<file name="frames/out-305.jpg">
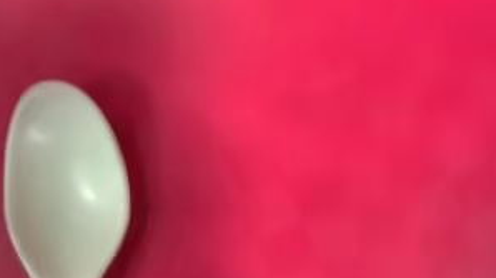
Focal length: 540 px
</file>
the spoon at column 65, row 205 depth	0.139 m
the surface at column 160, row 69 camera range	0.147 m
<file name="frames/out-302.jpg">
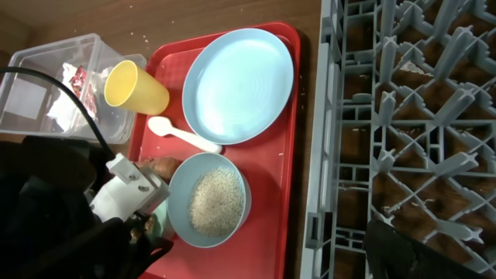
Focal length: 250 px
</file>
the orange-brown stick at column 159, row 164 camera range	0.381 m
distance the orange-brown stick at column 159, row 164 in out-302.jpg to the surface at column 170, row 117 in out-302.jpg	0.098 m
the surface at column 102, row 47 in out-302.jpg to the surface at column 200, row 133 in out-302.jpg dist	0.235 m
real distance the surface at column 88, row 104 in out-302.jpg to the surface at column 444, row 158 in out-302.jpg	0.497 m
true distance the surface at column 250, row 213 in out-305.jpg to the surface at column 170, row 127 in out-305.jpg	0.032 m
